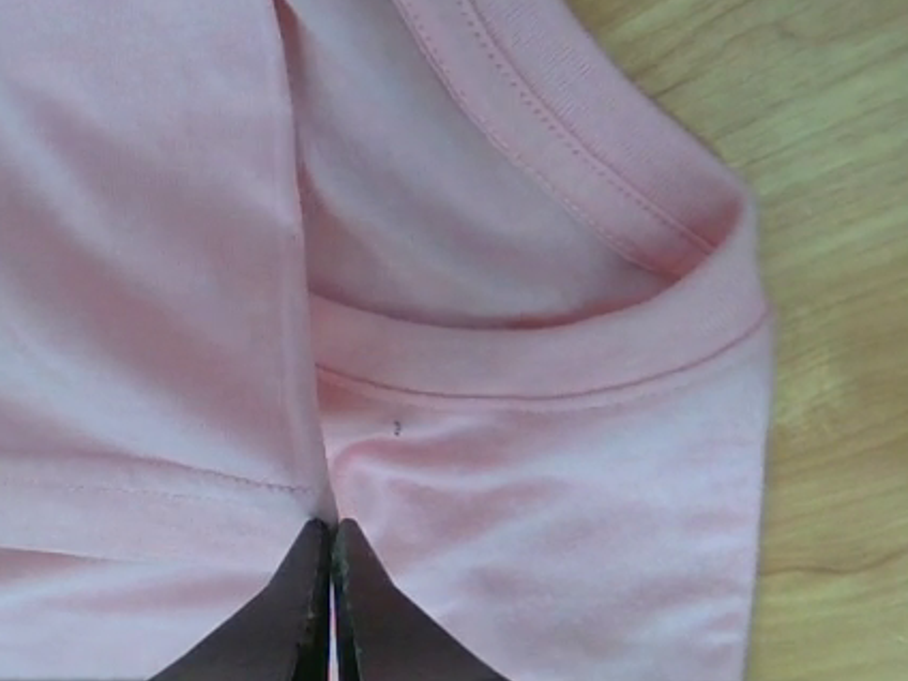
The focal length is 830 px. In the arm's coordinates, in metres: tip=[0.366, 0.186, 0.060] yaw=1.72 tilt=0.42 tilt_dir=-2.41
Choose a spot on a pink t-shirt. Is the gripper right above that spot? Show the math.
Pink t-shirt: at (99, 253)
Spot straight below the gripper: (380, 437)
Gap right in the image: about -0.061 m
Gap up in the image: about 0.038 m
Image right, in the arm's axes = (cos(yaw), sin(yaw)) = (cos(1.72), sin(1.72)) = (-0.149, 0.989)
Image up, in the arm's axes = (-sin(yaw), cos(yaw)) = (-0.989, -0.149)
Move = gap right * image right + gap up * image up = -0.061 * (-0.149, 0.989) + 0.038 * (-0.989, -0.149) = (-0.028, -0.066) m
Target = tip + move = (0.366, 0.186) + (-0.028, -0.066) = (0.338, 0.120) m
Length of the move = sqrt((-0.028)^2 + (-0.066)^2) = 0.072 m
Lined up (within 0.02 m)? 0.072 >= 0.02, so no
